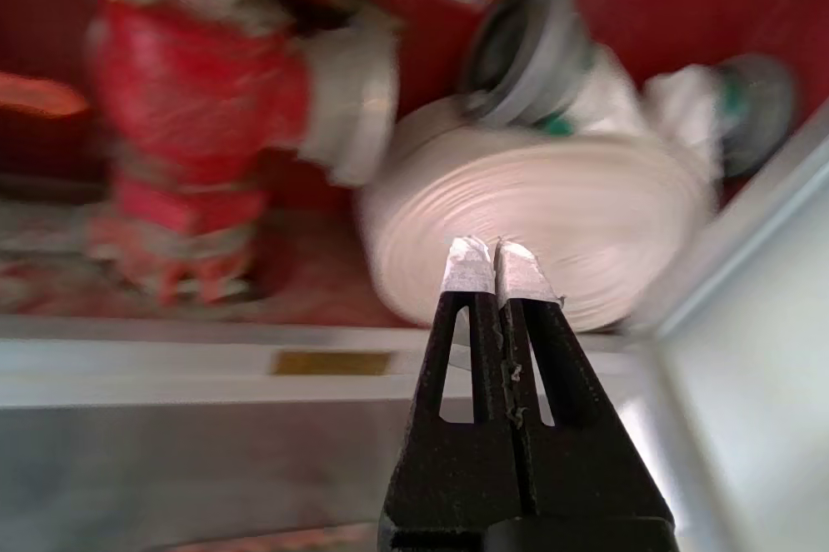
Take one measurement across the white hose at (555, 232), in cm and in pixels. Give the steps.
Real size ≈ 27.8 cm
Edge pixels: (360, 197), (674, 254)
Size in the image = √((674 - 360)² + (254 - 197)²) = 319 px
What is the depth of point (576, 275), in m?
0.484
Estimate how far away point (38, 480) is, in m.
0.448
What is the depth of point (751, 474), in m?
0.462
